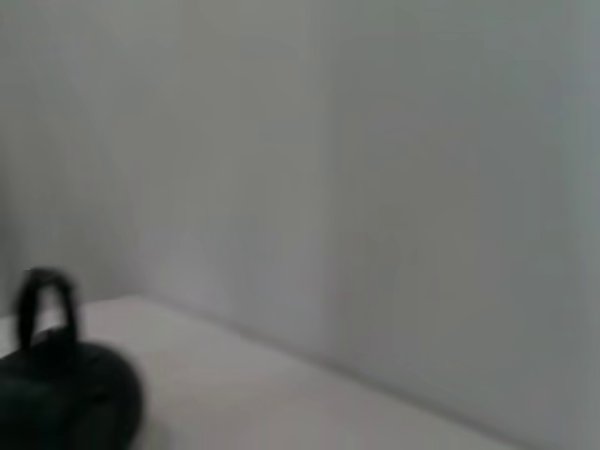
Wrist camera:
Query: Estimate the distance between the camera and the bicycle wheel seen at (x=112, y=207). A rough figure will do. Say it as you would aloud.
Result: No bicycle wheel visible.
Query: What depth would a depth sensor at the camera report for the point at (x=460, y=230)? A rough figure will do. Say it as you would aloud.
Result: Forty-seven centimetres.
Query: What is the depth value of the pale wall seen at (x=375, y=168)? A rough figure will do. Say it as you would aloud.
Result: Fifty-two centimetres.
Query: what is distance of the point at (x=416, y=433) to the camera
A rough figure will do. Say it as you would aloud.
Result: Fifty centimetres.
